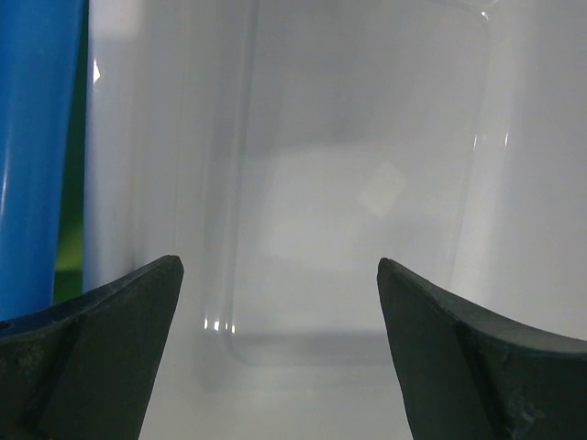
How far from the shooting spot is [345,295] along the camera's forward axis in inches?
11.99

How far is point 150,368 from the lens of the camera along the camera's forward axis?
115 mm

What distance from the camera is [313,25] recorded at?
0.853ft

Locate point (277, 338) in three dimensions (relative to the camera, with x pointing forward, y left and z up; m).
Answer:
(0.297, 0.012, -0.096)

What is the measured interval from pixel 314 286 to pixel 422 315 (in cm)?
19.3

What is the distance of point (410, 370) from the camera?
114mm

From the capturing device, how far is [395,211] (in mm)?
298

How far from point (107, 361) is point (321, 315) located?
23.3 cm

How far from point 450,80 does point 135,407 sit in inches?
11.99

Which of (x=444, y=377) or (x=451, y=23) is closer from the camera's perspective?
(x=444, y=377)

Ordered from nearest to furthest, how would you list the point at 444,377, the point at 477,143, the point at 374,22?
the point at 444,377
the point at 374,22
the point at 477,143

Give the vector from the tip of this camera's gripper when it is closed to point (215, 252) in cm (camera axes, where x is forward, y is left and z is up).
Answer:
(12.1, 5.9, -0.4)

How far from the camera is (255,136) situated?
26.6 centimetres

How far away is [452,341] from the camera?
0.290ft

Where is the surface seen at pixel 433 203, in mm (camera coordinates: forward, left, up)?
(303, -119, 16)

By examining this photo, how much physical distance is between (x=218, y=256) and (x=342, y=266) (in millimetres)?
102

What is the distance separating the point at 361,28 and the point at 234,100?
0.365ft

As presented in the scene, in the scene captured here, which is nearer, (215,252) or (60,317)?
(60,317)

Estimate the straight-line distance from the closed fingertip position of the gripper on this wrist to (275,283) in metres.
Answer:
0.143

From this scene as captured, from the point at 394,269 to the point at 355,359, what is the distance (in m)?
0.212

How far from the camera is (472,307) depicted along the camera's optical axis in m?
0.097

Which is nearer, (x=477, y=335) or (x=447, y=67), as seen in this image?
(x=477, y=335)

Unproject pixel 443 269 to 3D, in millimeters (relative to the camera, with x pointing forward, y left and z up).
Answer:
(314, -133, -42)

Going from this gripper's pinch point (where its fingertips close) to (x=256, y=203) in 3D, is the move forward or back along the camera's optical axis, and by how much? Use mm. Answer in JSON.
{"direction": "forward", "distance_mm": 124}

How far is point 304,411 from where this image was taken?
1.038ft

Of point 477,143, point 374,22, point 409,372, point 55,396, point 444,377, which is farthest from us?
point 477,143

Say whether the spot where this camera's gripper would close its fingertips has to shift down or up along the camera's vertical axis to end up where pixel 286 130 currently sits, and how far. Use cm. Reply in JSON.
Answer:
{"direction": "up", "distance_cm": 8.8}
